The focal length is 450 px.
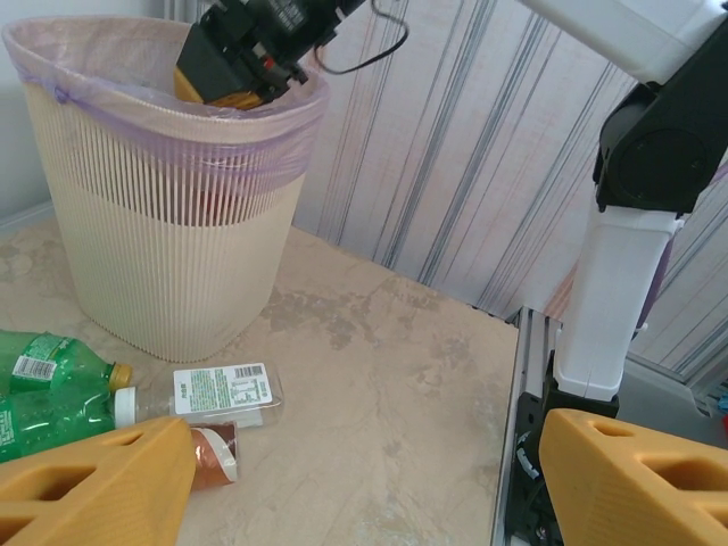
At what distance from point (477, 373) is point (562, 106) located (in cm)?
39.3

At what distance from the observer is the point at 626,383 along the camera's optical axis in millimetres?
688

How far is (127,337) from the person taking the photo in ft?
1.653

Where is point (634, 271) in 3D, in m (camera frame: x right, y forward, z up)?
(0.222, 0.355, -0.001)

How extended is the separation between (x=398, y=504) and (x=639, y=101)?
0.415 meters

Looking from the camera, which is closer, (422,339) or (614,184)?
(614,184)

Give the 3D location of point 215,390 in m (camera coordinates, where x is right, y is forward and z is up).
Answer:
(-0.145, 0.446, -0.121)

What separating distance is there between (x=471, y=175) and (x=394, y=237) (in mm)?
181

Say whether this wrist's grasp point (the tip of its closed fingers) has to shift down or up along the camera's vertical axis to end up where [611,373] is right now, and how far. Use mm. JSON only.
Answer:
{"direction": "down", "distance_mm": 61}

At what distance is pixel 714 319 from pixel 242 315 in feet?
2.307

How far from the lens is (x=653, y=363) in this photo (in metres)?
0.738

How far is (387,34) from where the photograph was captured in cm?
65.4

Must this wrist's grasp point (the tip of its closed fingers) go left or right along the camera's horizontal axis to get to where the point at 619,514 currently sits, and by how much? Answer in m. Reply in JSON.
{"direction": "right", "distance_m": 0.039}

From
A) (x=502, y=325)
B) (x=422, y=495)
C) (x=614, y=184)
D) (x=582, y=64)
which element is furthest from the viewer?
(x=502, y=325)

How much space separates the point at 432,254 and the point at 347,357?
300mm

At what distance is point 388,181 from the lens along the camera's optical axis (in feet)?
2.509

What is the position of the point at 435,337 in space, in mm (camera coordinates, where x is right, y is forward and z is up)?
(112, 658, -99)

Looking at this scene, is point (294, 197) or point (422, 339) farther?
point (422, 339)

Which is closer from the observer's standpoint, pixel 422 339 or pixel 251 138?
pixel 251 138

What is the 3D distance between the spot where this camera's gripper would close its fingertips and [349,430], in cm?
42.8

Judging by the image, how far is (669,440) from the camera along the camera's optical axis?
2.93 inches

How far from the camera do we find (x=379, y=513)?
16.98 inches

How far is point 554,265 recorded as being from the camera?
0.728 metres

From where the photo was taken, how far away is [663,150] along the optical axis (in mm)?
297

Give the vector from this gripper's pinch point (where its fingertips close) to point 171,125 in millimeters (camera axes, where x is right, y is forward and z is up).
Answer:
(-137, 226, 139)

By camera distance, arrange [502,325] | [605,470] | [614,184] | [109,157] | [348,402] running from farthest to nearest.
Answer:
[502,325] → [348,402] → [109,157] → [614,184] → [605,470]

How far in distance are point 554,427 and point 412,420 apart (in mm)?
466
